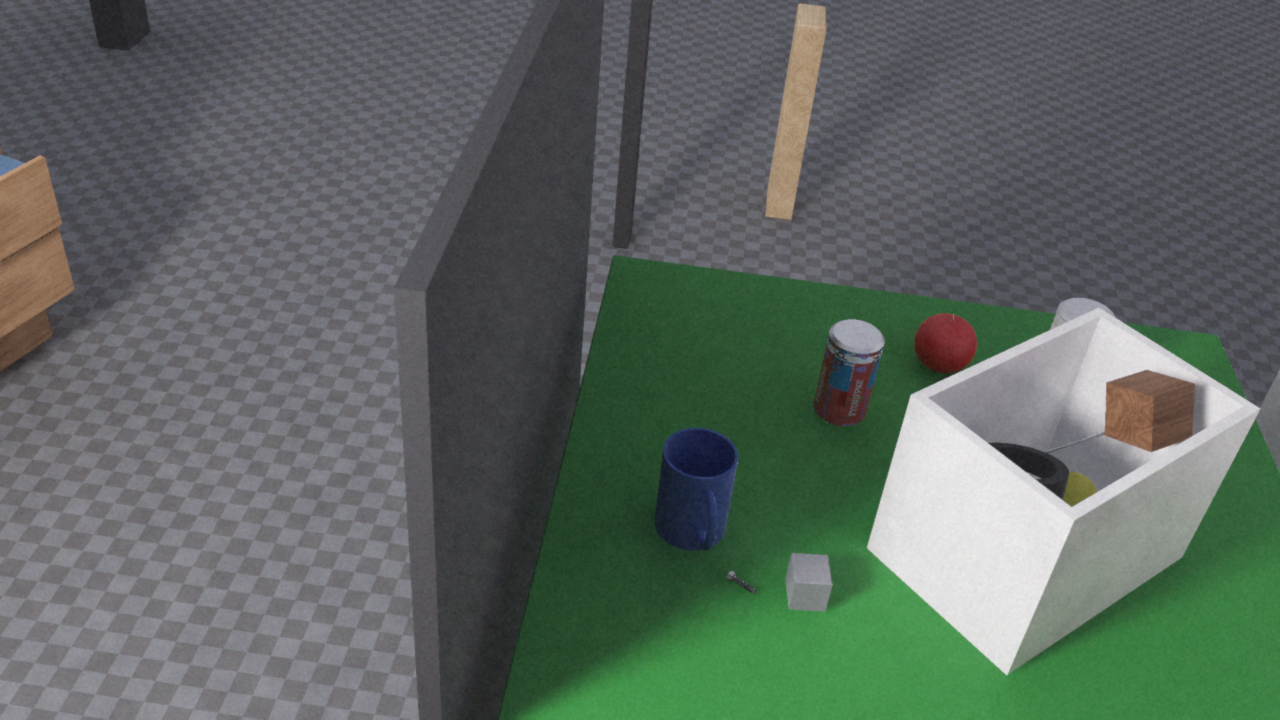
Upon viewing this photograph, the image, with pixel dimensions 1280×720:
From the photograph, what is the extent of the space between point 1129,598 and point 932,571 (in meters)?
0.233

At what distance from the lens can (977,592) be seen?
3.888 feet

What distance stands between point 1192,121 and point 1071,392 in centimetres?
299.1

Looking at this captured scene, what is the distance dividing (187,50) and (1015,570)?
11.069 feet

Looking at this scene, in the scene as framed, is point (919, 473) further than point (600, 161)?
No

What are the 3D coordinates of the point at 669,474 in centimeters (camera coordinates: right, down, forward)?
(3.1, 11.9, 123.9)

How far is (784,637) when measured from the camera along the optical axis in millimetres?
1202

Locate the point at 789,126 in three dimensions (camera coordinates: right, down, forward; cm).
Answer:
(38.4, -59.9, 305.3)

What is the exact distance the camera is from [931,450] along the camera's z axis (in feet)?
3.856

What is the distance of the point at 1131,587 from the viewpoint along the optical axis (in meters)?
1.282

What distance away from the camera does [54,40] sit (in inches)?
146.66

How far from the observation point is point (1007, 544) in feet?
3.706

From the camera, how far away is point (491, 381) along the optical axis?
3.425 ft

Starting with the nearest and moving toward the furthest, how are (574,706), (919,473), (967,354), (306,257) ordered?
(574,706)
(919,473)
(967,354)
(306,257)

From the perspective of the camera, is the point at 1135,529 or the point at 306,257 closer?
the point at 1135,529

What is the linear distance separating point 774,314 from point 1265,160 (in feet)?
9.223

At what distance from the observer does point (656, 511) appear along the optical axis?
4.256ft
